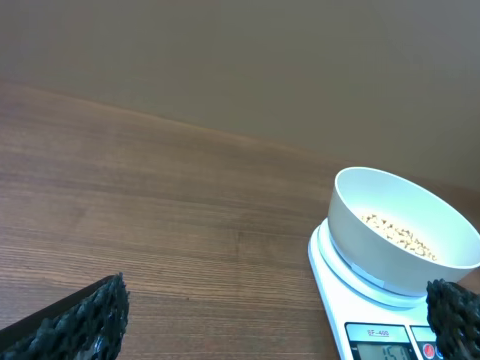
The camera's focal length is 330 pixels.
[request] Find: distance between gripper tips and the white scale located at (381,330). Use cm. Round it.
[reply] Approximately 25 cm
[request] How far forward until the jaws are level with the white bowl located at (370,190) (cm)? Round it.
[reply] Approximately 30 cm
[request] Should you shift left or right to be lined up with the white bowl located at (370,190)?
[reply] Right
